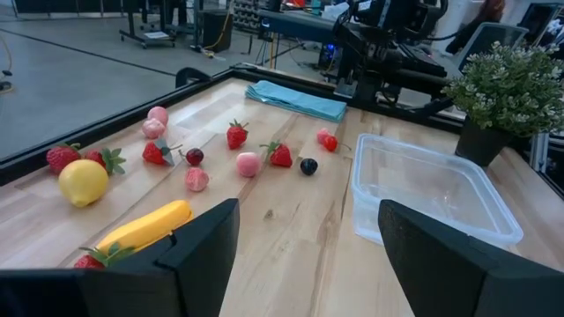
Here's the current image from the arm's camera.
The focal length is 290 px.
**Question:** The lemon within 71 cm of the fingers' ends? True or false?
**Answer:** true

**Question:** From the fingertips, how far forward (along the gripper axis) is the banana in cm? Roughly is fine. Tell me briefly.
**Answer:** 12 cm.

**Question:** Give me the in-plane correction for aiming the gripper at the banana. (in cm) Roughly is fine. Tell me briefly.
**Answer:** I'd say 14 cm to the left and 9 cm down.

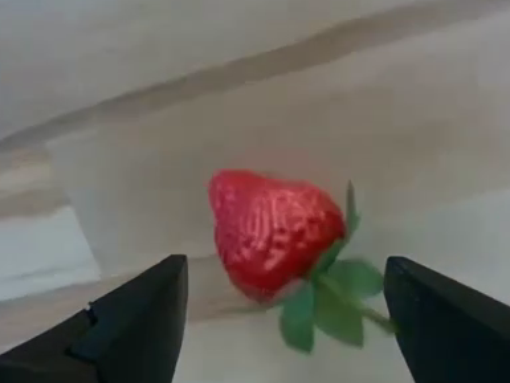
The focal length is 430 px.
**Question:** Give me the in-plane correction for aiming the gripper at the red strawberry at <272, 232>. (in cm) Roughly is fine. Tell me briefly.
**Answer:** I'd say 0 cm to the left and 1 cm up.

